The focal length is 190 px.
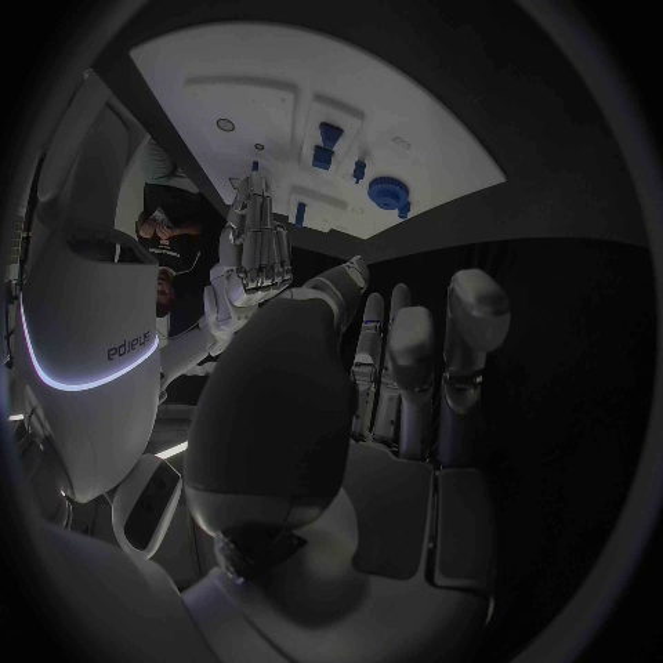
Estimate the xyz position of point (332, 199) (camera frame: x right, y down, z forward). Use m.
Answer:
(-0.003, -0.197, 0.312)

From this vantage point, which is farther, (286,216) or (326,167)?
(286,216)

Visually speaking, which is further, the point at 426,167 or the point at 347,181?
the point at 347,181

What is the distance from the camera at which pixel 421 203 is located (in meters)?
0.25

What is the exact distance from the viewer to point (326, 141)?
14.8cm

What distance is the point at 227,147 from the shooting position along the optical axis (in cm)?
17.7

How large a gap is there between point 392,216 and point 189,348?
2.011 ft

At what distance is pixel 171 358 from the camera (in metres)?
0.43

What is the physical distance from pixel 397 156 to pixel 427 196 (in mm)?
85

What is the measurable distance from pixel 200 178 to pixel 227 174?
0.09 meters

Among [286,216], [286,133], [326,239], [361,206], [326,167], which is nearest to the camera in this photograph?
[286,133]

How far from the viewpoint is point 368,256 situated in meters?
0.68

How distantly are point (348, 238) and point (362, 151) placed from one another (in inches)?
14.09

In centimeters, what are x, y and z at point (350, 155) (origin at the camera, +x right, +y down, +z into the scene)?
(2.0, -17.8, 19.4)

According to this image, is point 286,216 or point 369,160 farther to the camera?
point 286,216

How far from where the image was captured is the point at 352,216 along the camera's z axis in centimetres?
37.1

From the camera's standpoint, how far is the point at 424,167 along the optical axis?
176 mm

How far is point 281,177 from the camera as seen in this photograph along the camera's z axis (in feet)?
0.87

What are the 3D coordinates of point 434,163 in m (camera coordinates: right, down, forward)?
(0.115, -0.156, 0.163)

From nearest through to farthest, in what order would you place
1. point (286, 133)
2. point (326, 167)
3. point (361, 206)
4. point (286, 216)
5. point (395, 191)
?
point (286, 133)
point (326, 167)
point (395, 191)
point (361, 206)
point (286, 216)

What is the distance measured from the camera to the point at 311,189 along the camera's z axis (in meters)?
0.29

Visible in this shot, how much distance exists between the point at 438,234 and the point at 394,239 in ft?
0.44

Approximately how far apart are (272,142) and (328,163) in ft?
0.24
